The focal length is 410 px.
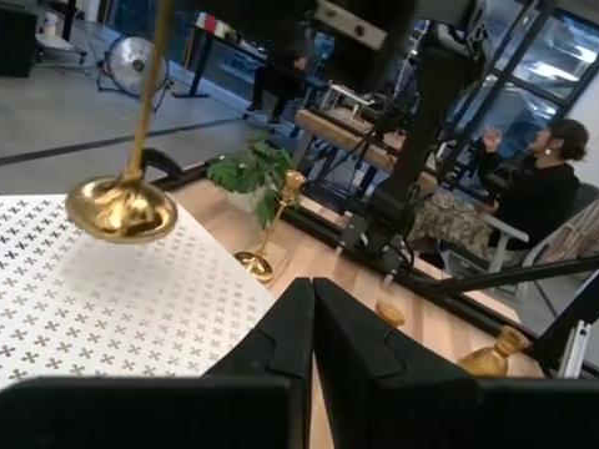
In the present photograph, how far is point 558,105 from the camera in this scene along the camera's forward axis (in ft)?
15.003

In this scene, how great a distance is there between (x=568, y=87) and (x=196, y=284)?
538.7cm

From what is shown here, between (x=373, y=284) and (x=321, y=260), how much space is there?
10.7 cm

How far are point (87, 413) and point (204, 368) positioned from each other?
219 millimetres

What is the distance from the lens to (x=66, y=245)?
0.273 metres

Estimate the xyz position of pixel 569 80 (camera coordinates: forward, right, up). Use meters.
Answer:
(4.503, 2.909, 1.556)

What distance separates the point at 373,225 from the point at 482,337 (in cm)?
28.5

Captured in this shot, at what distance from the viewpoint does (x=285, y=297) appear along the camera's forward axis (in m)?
0.091

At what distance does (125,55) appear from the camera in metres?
3.906

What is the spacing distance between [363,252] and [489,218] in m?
1.460

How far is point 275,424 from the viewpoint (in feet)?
0.117

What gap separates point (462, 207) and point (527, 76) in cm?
353.0

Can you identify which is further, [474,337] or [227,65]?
[227,65]

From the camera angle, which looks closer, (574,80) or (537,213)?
(537,213)

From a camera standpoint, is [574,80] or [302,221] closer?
[302,221]

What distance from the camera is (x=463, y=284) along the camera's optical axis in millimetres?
776

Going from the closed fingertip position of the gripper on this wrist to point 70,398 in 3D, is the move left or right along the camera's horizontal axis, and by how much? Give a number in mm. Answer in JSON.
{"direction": "left", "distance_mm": 24}

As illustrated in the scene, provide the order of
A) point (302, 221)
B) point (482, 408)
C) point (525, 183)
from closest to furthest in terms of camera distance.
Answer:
point (482, 408)
point (302, 221)
point (525, 183)

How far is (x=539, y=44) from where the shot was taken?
456.0cm

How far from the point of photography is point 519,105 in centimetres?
470.3

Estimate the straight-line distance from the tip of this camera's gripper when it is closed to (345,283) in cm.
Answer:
60.7

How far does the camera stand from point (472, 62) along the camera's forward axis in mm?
544

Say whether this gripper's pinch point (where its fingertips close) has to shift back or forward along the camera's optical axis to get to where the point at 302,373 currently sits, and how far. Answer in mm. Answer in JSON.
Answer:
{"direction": "back", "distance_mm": 50}

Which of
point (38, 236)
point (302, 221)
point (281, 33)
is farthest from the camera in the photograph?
point (302, 221)

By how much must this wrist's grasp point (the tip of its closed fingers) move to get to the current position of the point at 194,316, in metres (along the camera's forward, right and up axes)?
(0.162, -0.076, -0.042)

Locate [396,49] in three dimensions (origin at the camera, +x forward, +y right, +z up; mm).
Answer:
(228, 53, 97)

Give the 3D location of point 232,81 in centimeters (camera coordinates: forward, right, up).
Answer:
(475.5, -79.9, 169.1)
